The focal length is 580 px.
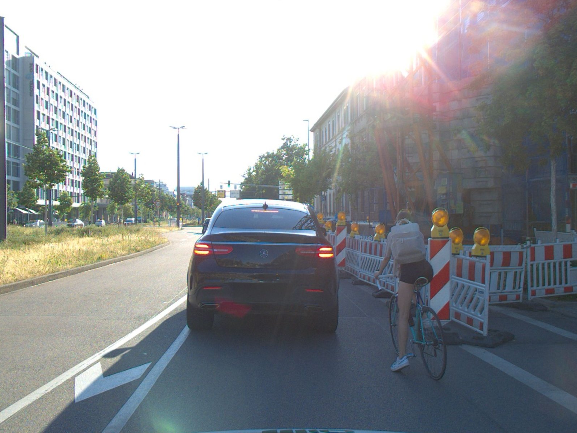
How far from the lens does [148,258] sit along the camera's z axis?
67.7ft

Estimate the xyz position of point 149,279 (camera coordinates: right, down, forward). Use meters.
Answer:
(-3.27, 1.42, 13.63)

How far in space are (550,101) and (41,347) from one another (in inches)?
381

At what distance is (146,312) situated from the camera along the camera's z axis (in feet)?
29.8

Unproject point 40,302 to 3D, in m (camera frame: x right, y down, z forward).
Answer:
(-4.26, 1.40, 9.93)

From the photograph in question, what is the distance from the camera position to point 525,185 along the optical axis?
692 inches

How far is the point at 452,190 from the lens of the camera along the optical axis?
1507cm

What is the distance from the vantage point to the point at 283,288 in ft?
22.8

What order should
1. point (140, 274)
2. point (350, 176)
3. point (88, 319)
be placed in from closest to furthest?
point (88, 319)
point (140, 274)
point (350, 176)

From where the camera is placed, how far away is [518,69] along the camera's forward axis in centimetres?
1232

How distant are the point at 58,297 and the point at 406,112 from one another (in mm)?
10118

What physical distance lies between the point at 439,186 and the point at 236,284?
9.43 meters

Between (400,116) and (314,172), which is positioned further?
(314,172)

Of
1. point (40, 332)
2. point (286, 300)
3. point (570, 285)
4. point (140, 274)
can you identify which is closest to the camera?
point (286, 300)

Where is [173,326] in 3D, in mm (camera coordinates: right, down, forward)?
(-1596, 1442, 8038)

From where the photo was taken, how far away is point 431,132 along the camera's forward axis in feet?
50.0

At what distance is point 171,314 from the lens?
29.4 ft

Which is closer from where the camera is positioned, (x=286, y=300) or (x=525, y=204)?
(x=286, y=300)

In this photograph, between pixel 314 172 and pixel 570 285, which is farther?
pixel 314 172

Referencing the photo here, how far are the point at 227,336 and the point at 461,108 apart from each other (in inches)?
482

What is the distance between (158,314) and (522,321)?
18.3 ft

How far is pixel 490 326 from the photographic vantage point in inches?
338

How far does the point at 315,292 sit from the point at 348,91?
46077mm
